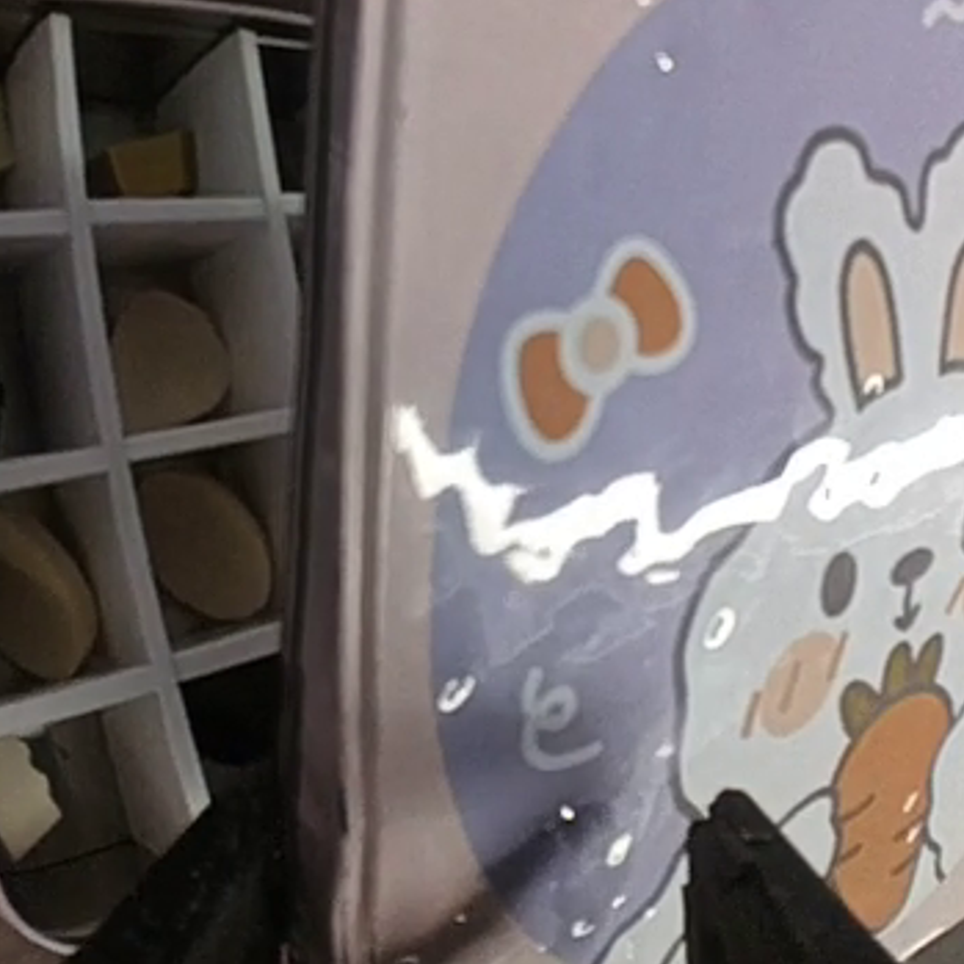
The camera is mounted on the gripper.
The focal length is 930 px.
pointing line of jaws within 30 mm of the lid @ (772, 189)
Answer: No
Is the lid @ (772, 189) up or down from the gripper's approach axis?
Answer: Up
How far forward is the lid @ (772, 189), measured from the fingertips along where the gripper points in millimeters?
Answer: ~31 mm
